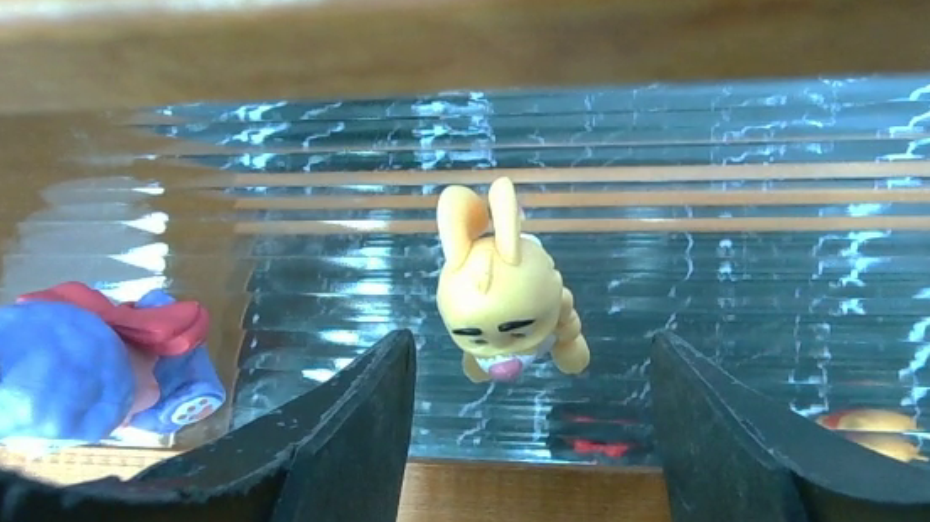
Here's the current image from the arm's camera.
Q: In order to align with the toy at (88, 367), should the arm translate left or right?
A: Left.
